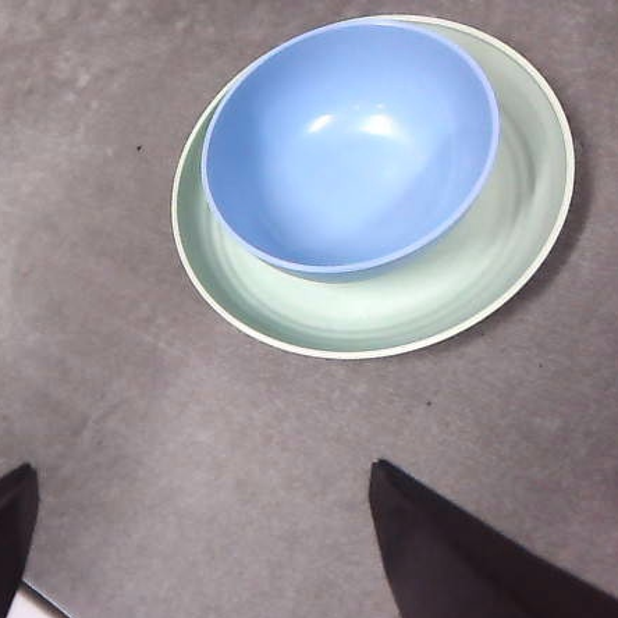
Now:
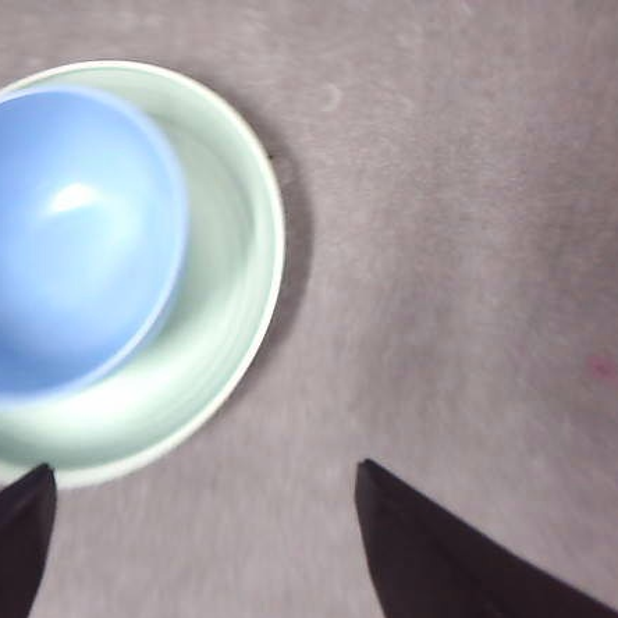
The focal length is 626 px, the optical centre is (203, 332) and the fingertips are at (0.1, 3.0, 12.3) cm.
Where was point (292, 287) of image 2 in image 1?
[554, 254]
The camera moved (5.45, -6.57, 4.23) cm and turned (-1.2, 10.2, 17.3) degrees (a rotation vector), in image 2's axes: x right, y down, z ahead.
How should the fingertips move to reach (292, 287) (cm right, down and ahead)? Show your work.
Match in image 1: (554, 254)
Lens distortion: small
Without the rotation = (554, 254) rotated by (1.2, -10.2, -17.3) degrees = (385, 169)
Parallax in y = 169 - 287 = -118 px
Pixels from centre = 169 - 332 = -163 px
Depth = (focal length * move down - pixels from centre * move ahead) / parallax = (626 * (-6.57) - (-163) * 4.23) / (-118) = (-4112.82 - (-689.49)) / (-118) = -3423.33 / (-118) = 29.0 cm
Right of the camera = (x - centre x) * depth / focal length = (292 - 203) * 29.0 / 626 = 4.1 cm
Down from the camera = (y - centre y) * depth / focal length = (287 - 332) * 29.0 / 626 = -2.1 cm
Offset = (right, down, depth) - fingertips = (4.1, -2.1, 29.0) - (0.1, 3.0, 12.3) = (4.0, -5.1, 16.7) cm
Would closing now pinch that exact spot? no
